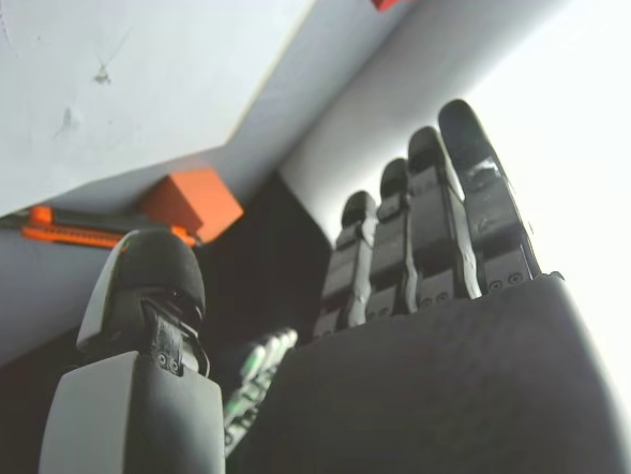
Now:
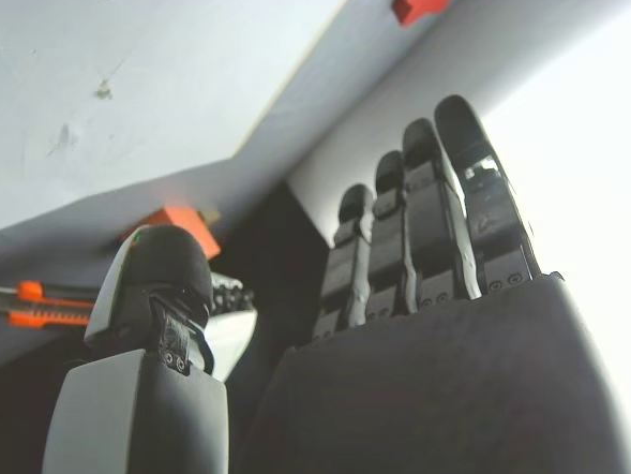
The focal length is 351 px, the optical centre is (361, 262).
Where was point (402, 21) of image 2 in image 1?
[378, 7]
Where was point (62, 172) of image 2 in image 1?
[66, 156]
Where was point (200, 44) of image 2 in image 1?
[189, 31]
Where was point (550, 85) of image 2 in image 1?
[525, 63]
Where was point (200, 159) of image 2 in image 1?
[194, 146]
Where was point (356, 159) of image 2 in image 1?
[347, 147]
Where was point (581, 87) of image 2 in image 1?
[554, 63]
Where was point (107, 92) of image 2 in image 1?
[106, 77]
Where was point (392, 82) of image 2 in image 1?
[376, 67]
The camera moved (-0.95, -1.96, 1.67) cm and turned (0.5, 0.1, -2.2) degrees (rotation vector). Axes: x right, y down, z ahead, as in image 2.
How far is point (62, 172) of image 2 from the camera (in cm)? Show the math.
Same point in image 1: (66, 156)
Lens distortion: small
Without the rotation = (66, 156) rotated by (-0.5, -0.1, 2.2) degrees = (70, 148)
Disparity in y = 148 - 172 = -24 px
Pixels from centre = 148 - 262 = -114 px
Depth = (focal length * move down - pixels from centre * move ahead) / disparity = (351 * (-1.96) - (-114) * 1.67) / (-24) = (-687.96 - (-190.38)) / (-24) = -497.58 / (-24) = 20.7 cm
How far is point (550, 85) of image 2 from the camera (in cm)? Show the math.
Same point in image 1: (525, 63)
Lens distortion: small
Without the rotation = (525, 63) rotated by (-0.5, -0.1, 2.2) degrees = (531, 74)
Disparity in x = 531 - 550 = -19 px
Pixels from centre = 531 - 361 = 170 px
Depth = (focal length * move right - pixels from centre * move ahead) / disparity = (351 * (-0.95) - 170 * 1.67) / (-19) = (-333.45 - 283.9) / (-19) = -617.35 / (-19) = 32.5 cm
